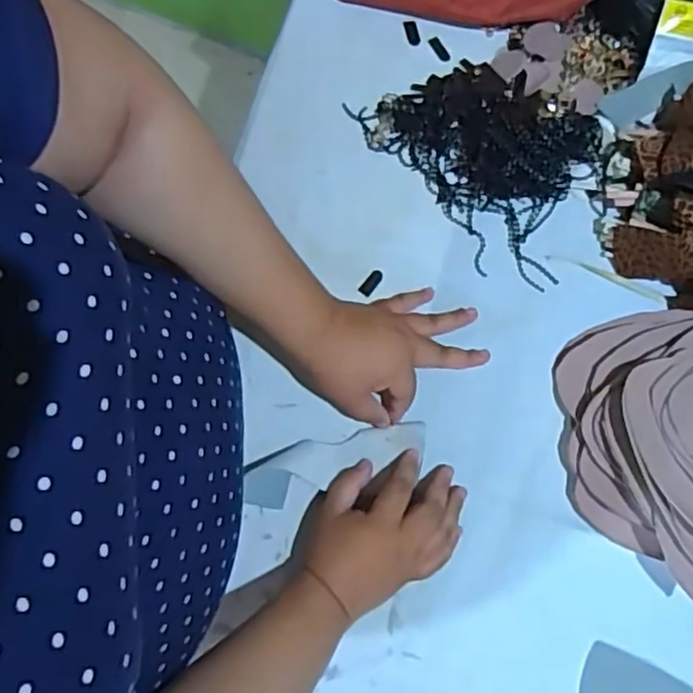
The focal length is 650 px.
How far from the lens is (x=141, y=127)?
39.7 cm

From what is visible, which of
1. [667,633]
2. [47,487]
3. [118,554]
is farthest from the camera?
[667,633]

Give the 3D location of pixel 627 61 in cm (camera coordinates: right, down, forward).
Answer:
(27.9, -28.4, 61.3)

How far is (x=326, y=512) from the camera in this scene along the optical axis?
22.41 inches

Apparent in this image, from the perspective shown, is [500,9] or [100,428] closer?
[100,428]

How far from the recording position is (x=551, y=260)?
0.622 m

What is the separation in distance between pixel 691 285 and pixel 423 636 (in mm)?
395

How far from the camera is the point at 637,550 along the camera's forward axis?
22.83 inches

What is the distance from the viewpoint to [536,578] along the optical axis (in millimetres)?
599

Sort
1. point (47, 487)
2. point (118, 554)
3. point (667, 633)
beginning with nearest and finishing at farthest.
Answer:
point (47, 487) < point (118, 554) < point (667, 633)

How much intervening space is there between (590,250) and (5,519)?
1.774 ft

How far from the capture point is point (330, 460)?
0.607 meters

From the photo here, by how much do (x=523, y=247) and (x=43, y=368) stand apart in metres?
0.472

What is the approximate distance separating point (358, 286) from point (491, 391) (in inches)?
6.36

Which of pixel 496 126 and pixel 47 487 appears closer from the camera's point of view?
pixel 47 487

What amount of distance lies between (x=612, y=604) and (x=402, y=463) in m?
0.224

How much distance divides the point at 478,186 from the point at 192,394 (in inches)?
13.99

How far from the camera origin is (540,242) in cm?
62.4

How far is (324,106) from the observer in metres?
0.636

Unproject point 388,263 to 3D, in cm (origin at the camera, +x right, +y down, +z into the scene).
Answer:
(4.2, -8.3, 63.1)

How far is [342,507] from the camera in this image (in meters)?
0.570

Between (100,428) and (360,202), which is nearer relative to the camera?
(100,428)

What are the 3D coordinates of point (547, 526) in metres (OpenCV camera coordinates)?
(0.181, 0.157, 0.598)
